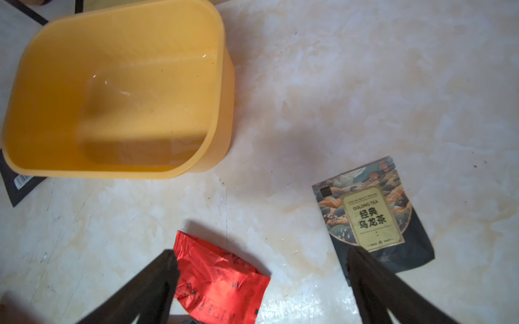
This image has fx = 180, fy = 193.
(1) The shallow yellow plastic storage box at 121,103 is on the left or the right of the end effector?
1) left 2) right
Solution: 1
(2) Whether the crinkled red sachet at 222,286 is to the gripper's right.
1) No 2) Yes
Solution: 1
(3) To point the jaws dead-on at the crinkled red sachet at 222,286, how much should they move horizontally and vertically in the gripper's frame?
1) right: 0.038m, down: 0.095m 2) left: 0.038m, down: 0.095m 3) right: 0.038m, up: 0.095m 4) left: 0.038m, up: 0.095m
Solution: 2
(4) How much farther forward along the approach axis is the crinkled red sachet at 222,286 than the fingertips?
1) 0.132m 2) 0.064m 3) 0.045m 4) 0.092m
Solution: 3
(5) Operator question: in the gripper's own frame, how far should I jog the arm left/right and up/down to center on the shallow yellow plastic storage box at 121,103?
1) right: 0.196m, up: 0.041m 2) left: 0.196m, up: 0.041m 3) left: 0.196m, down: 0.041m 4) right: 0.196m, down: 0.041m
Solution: 2
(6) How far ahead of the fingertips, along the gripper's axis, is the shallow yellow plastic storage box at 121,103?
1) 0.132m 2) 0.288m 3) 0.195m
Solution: 3
